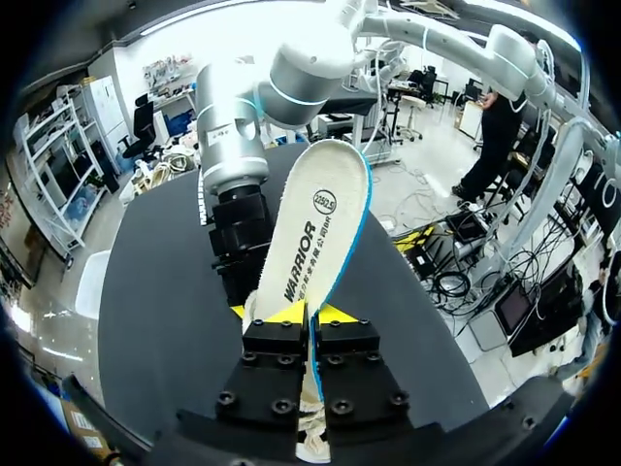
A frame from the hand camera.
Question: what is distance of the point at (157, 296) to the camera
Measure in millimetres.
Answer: It's roughly 299 millimetres from the lens.

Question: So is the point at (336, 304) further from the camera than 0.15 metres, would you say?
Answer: Yep.

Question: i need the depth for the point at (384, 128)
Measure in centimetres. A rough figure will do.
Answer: Depth: 167 centimetres.

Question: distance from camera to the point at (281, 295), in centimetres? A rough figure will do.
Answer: The depth is 14 centimetres.

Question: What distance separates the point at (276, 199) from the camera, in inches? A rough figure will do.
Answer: I'd estimate 18 inches.

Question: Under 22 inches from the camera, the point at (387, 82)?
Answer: Nope.

